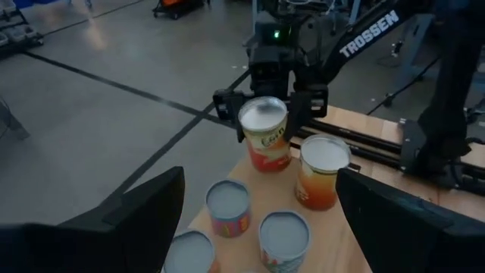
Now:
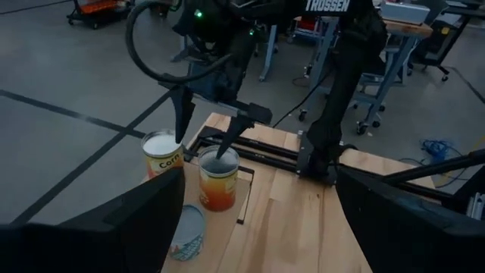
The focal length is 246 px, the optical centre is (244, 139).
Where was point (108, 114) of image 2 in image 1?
[186, 99]
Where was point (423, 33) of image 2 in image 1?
out of view
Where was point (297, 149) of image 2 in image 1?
[399, 141]
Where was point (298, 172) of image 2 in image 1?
[402, 169]
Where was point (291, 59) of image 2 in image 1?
hidden
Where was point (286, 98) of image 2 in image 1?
[367, 81]
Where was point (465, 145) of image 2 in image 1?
out of view
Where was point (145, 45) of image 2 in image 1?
[219, 31]
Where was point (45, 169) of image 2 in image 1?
[136, 147]
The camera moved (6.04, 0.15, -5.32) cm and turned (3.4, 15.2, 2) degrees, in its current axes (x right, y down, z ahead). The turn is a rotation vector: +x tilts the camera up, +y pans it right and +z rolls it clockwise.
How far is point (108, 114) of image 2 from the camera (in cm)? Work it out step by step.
In image 1: (186, 99)
Lens distortion: small
With the camera's turn undone = (186, 99) rotated by (-3.4, -15.2, -2) degrees = (110, 114)
Shift in x = 110 - 108 = 2 px, too small to triangulate
Depth ≈ 226.0 cm
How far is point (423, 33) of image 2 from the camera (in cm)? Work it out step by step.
In image 1: out of view, so can't triangulate
Depth ≈ 176.8 cm
